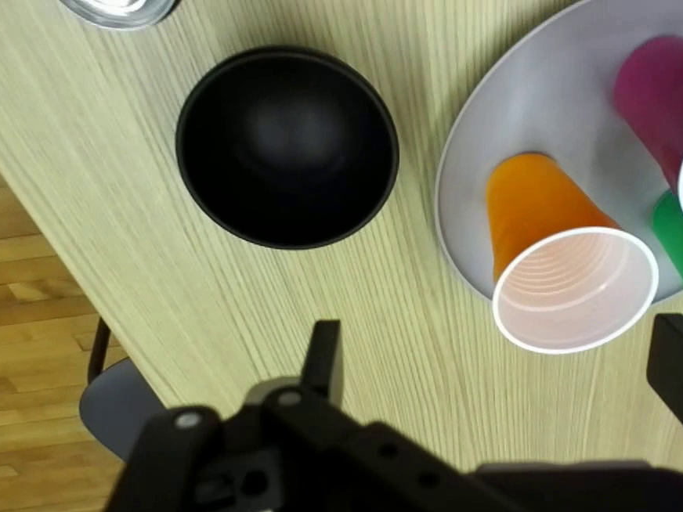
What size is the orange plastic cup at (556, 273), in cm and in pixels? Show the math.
True size ≈ 11.3 cm
Opposite edges: (488, 210), (621, 333)
Size in the image = sqrt((621 - 488)^2 + (333 - 210)^2) = 181 px
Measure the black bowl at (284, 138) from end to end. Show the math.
True size ≈ 12.0 cm
Opposite edges: (176, 147), (397, 147)
Size in the image = 397 - 176 = 221 px
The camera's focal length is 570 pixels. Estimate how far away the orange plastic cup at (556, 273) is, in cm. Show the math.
Distance from the camera = focal length * true size / size in the image = 570 * 11.3 / 181 = 35.6 cm
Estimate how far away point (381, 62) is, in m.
0.352
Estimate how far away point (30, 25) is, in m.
0.320
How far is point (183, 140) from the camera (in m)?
0.307
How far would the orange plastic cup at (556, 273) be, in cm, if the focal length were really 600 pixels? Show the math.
Distance from the camera = focal length * true size / size in the image = 600 * 11.3 / 181 = 37.5 cm
